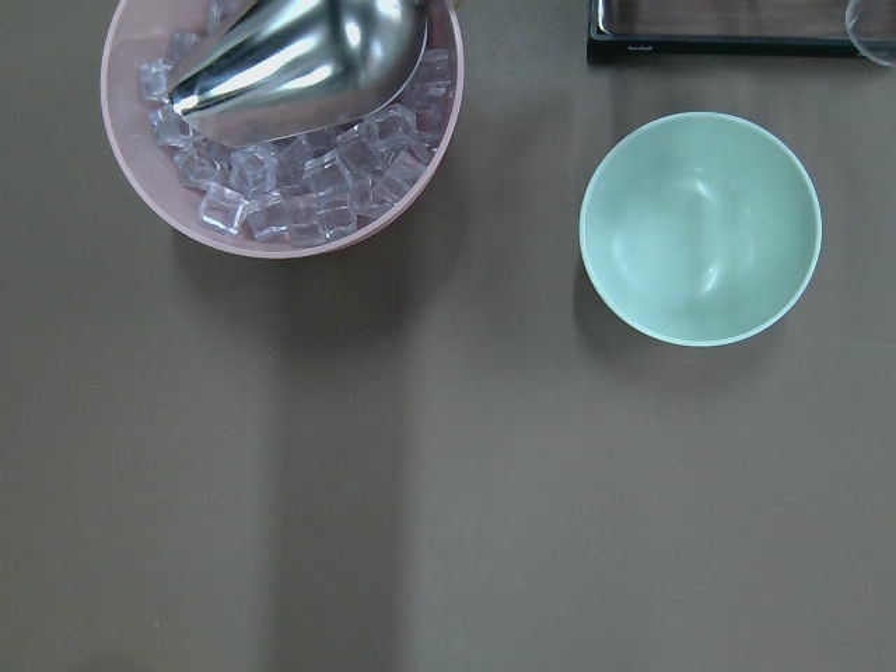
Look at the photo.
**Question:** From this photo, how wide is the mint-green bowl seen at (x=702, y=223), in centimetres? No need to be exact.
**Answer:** roughly 14 cm

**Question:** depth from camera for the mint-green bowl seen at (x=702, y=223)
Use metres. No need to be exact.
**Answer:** Depth: 0.42 m.

